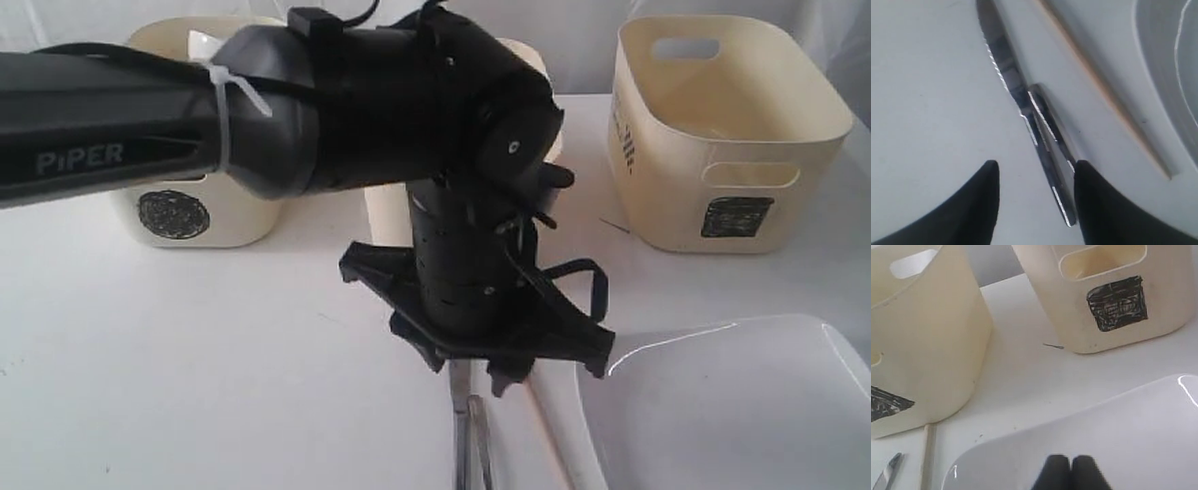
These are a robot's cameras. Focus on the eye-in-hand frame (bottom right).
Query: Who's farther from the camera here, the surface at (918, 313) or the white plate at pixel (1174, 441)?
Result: the surface at (918, 313)
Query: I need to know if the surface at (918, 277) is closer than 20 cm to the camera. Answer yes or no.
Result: no
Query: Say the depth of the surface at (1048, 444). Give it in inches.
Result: approximately 14.5 in
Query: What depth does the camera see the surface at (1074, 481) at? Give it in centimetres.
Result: approximately 9.7 cm
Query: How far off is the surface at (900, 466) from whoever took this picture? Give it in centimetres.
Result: approximately 44.2 cm
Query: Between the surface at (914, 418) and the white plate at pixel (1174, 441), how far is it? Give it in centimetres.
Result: approximately 28.2 cm
